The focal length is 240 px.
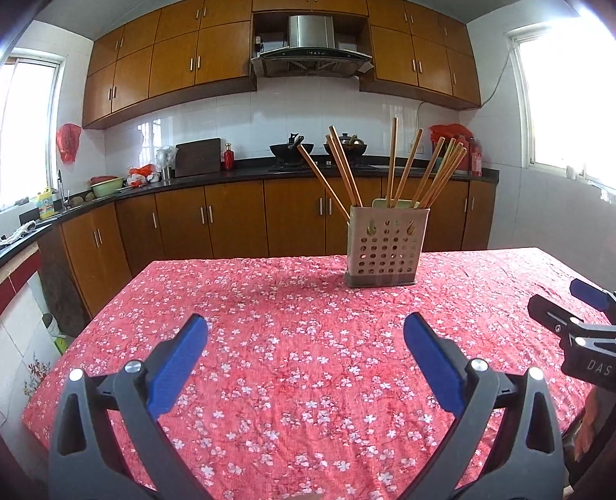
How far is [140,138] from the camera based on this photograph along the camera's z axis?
1.628 meters

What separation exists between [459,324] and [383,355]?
137 mm

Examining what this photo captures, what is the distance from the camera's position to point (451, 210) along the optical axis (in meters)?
1.574

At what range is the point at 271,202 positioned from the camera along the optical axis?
1.432m

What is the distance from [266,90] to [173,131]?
2.899 feet

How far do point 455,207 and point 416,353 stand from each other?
6.146ft

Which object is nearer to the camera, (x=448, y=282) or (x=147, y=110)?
(x=448, y=282)

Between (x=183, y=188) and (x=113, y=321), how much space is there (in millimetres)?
1249

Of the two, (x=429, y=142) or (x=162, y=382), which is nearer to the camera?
(x=162, y=382)

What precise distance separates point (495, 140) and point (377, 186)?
1.307 metres

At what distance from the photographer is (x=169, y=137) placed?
167.8 centimetres

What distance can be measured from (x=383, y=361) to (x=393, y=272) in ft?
0.610

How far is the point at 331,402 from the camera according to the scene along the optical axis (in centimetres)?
19.8

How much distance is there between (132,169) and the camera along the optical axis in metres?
1.612

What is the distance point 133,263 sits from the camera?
146.6 centimetres

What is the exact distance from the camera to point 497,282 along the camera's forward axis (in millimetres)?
385

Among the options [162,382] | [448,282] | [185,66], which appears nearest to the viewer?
[162,382]

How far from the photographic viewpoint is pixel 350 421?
0.175 metres

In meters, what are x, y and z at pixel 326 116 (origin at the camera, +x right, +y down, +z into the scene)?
(0.157, -1.119, 1.771)

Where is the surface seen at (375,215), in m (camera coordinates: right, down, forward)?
(0.102, -0.053, 0.350)

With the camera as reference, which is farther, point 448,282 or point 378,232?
point 448,282

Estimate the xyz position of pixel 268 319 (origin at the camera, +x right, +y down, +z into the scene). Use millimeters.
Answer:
(-57, 98, 326)

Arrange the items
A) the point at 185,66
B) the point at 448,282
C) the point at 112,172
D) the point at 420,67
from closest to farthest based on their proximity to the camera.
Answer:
1. the point at 448,282
2. the point at 185,66
3. the point at 420,67
4. the point at 112,172
